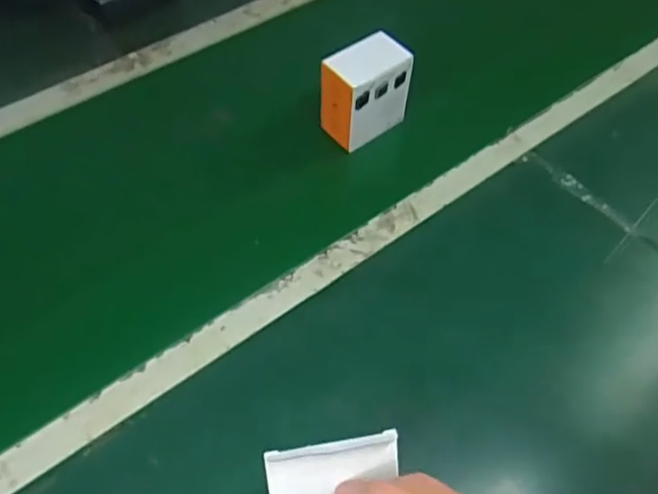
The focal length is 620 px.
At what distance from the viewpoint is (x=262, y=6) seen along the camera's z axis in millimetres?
982

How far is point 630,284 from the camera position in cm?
70.6

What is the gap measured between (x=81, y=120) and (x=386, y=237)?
0.44 metres

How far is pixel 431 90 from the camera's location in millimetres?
1271

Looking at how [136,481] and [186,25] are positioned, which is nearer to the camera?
[136,481]

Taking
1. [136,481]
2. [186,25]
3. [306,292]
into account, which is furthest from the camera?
[186,25]

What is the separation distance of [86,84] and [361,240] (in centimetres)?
46.1

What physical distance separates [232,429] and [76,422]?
150 millimetres

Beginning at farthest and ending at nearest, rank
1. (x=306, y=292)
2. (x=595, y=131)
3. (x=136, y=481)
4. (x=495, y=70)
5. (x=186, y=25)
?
1. (x=495, y=70)
2. (x=186, y=25)
3. (x=595, y=131)
4. (x=306, y=292)
5. (x=136, y=481)

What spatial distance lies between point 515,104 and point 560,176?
0.47 m

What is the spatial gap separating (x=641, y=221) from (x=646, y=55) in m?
0.33

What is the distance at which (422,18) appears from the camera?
1246 mm

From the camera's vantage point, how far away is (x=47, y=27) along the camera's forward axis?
2.985 feet

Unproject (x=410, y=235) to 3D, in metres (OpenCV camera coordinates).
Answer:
(0.097, -0.013, 0.731)

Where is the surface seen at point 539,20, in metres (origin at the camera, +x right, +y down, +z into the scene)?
(0.410, -0.443, 1.204)

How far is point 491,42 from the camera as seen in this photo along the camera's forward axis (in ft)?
4.05

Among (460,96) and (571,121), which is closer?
(571,121)

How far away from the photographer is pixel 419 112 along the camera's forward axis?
127.3 cm

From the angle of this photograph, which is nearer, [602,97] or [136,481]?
[136,481]

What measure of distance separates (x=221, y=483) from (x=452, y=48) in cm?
98.1

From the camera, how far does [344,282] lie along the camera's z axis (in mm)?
699

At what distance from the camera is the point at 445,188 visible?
2.566ft

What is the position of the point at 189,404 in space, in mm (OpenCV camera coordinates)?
(-139, 156, 615)
